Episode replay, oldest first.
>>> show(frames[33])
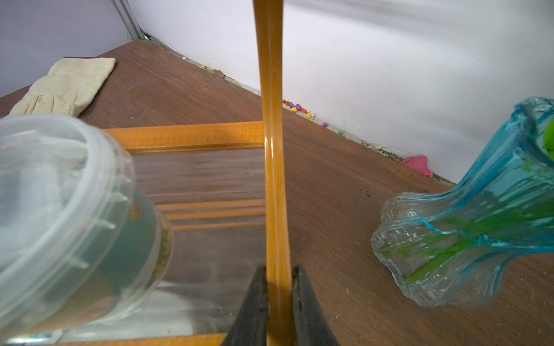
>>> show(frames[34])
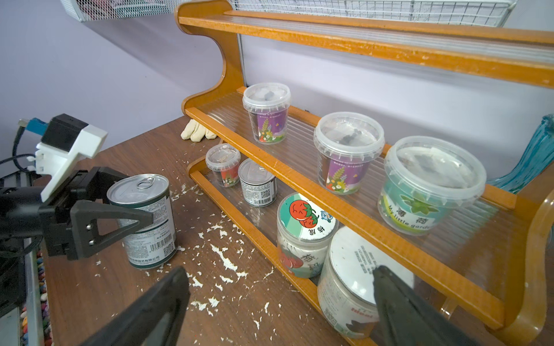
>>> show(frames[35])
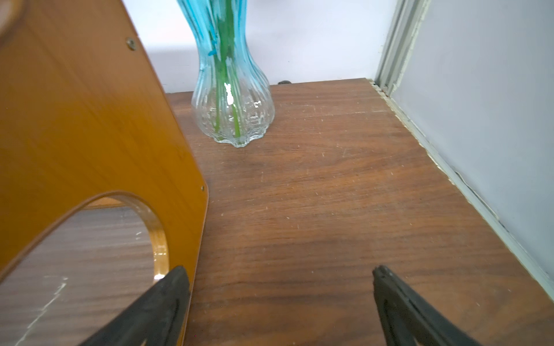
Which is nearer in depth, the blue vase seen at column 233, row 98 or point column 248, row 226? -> point column 248, row 226
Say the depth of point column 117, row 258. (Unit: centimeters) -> around 18.8 centimetres
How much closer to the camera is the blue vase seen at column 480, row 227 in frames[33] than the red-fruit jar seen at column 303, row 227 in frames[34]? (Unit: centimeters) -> 10.2 centimetres
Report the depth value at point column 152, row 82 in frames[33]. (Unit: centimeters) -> around 46.6 centimetres
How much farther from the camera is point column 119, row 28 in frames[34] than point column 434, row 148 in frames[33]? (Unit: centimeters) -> 26.3 centimetres
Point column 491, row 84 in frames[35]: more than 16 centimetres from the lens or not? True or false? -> true
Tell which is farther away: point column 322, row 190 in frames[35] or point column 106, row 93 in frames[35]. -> point column 322, row 190 in frames[35]
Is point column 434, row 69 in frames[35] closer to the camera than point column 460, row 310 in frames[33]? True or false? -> false
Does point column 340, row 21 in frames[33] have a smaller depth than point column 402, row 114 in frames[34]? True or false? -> true
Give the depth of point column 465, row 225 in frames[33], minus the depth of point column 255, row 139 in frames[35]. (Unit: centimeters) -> -14.0 centimetres
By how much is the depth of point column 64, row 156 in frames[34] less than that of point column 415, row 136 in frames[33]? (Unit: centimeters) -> 7.8 centimetres
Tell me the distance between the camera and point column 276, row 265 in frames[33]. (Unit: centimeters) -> around 8.2 centimetres
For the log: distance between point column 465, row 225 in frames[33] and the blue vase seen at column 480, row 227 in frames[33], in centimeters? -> around 0.9 centimetres
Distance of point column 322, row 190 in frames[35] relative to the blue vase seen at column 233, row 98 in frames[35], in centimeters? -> around 15.2 centimetres
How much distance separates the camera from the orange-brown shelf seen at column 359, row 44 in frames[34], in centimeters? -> around 14.7 centimetres
